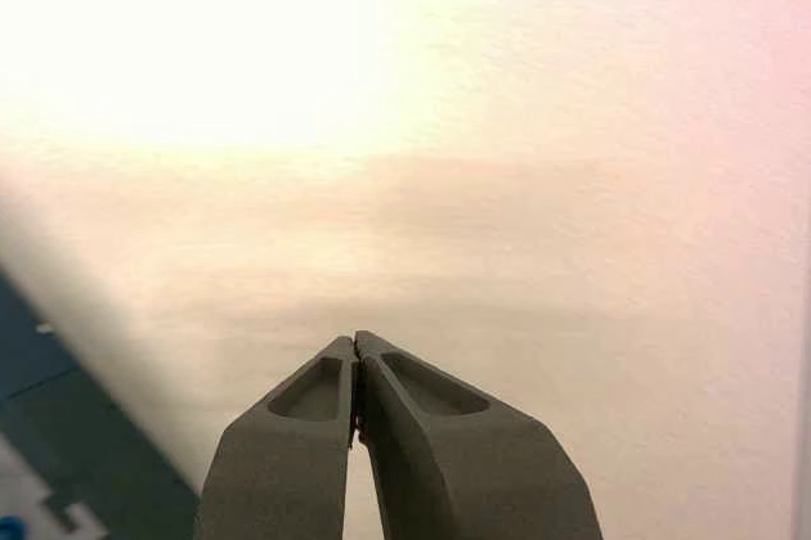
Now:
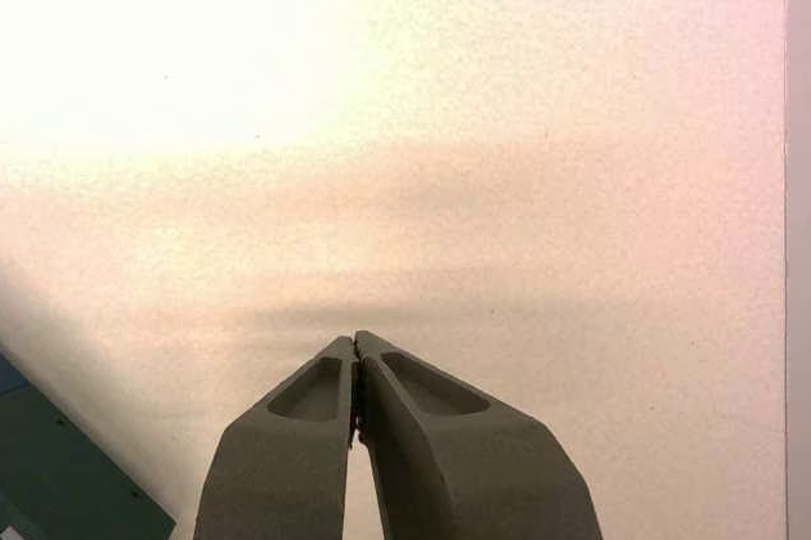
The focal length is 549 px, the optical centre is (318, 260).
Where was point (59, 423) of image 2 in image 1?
[110, 407]
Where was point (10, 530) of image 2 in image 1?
[81, 505]
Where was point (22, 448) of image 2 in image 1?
[83, 428]
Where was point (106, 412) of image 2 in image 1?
[152, 400]
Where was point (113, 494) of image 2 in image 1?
[160, 480]
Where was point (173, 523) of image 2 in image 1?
hidden
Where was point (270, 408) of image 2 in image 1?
on the gripper
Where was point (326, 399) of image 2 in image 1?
on the gripper
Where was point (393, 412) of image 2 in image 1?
on the gripper
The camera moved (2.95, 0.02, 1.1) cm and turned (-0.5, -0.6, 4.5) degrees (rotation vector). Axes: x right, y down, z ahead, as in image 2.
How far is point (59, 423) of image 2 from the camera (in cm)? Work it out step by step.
Same point in image 1: (110, 407)
Lens distortion: small
Corrected for the turn = (110, 407) rotated by (0.5, 0.6, -4.5) degrees = (129, 417)
Disparity in x = 129 − 59 = 70 px
Pixels from centre = 129 − 318 = -189 px
Depth = (focal length × move right − pixels from centre × move ahead) / disparity = (549 × 2.95 − (-189) × 1.1) / 70 = (1619.55 − (-207.9)) / 70 = 1827.45 / 70 = 26.1 cm
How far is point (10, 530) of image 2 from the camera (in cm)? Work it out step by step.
Same point in image 1: (81, 505)
Lens distortion: small
Corrected for the turn = (81, 505) rotated by (0.5, 0.6, -4.5) degrees = (108, 516)
Disparity in x = 108 − 10 = 98 px
Pixels from centre = 108 − 318 = -210 px
Depth = (focal length × move right − pixels from centre × move ahead) / disparity = (549 × 2.95 − (-210) × 1.1) / 98 = (1619.55 − (-231)) / 98 = 1850.55 / 98 = 18.9 cm
